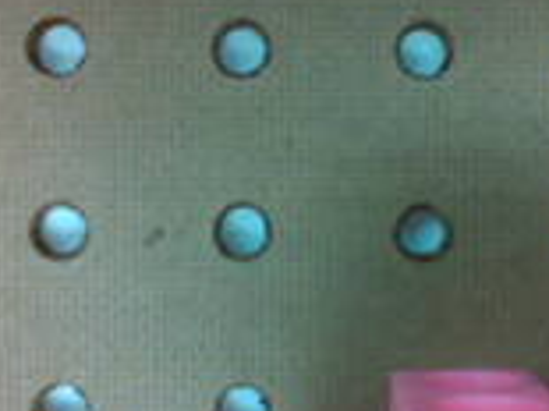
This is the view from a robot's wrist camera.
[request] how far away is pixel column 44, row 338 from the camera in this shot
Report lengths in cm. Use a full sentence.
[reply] Along the camera's viewing axis, pixel column 44, row 338 is 15.3cm out.
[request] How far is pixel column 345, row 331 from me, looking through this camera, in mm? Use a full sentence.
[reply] From where the picture was taken, pixel column 345, row 331 is about 150mm away.
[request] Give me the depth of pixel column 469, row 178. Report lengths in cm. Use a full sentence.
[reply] Pixel column 469, row 178 appears at a camera distance of 14.9cm.
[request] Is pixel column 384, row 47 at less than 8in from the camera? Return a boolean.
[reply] True
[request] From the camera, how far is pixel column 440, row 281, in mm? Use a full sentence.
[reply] From where the picture was taken, pixel column 440, row 281 is about 149mm away.
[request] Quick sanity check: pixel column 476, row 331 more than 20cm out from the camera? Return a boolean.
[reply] False
